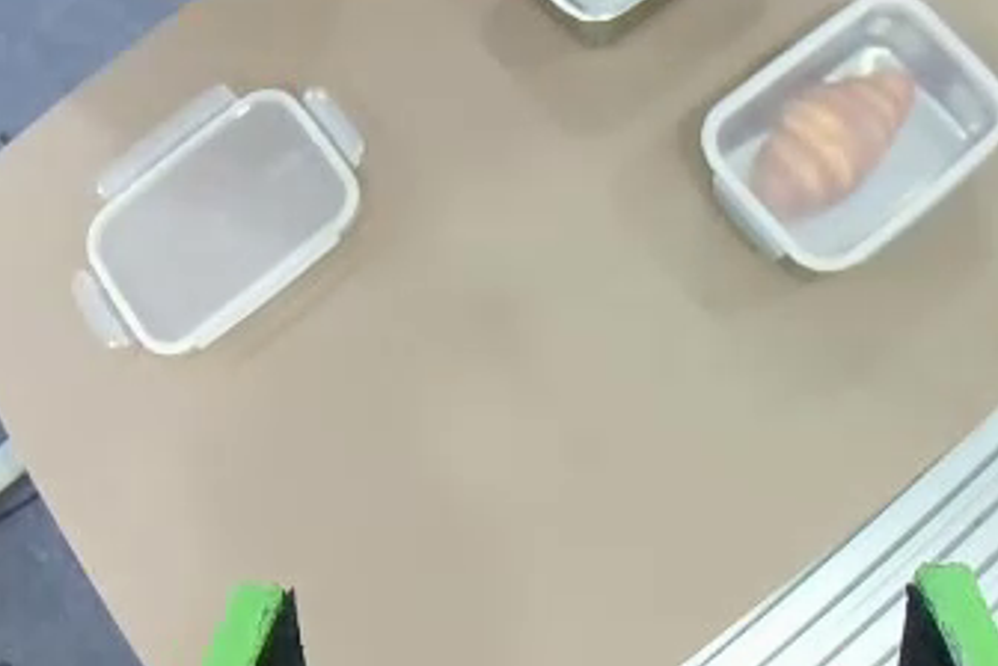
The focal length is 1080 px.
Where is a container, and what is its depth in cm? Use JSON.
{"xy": [957, 117], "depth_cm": 71.7}
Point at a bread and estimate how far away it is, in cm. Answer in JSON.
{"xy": [833, 132], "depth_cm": 68.8}
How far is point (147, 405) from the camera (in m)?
0.696
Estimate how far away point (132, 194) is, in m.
0.723
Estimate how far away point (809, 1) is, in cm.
75.8
